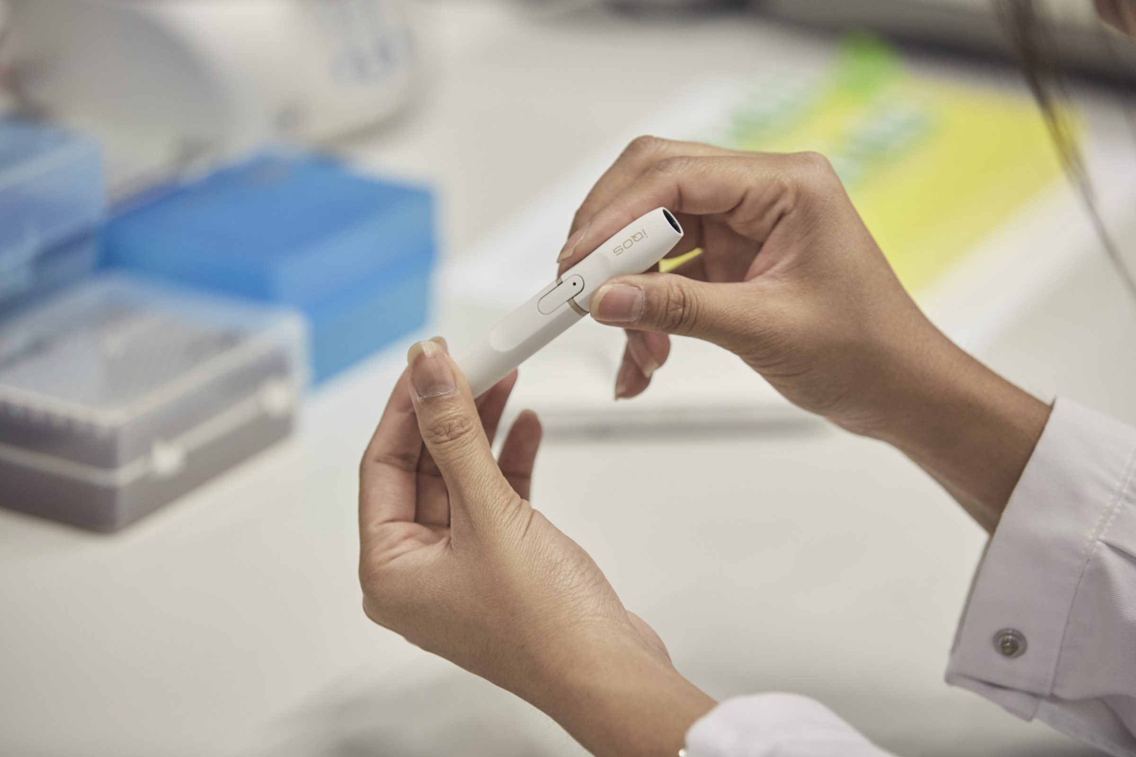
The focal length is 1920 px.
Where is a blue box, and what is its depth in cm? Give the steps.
Location: (294, 246)
Opposite edges: (112, 219), (430, 271)
Size in the image = sqrt((430 - 112)**2 + (271 - 219)**2) = 322 px
Actual size ~ 13.2 cm
Distance from the camera = focal length * actual size / size in the image = 1920 * 13.2 / 322 = 78.7 cm
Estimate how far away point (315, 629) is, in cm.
64.4
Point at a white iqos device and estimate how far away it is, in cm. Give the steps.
Location: (566, 299)
Opposite edges: (466, 378), (673, 217)
Size in the image = sqrt((673 - 466)**2 + (378 - 217)**2) = 262 px
Actual size ~ 7.8 cm
Distance from the camera = focal length * actual size / size in the image = 1920 * 7.8 / 262 = 57.2 cm
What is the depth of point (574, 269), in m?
0.573
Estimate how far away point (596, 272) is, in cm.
56.9
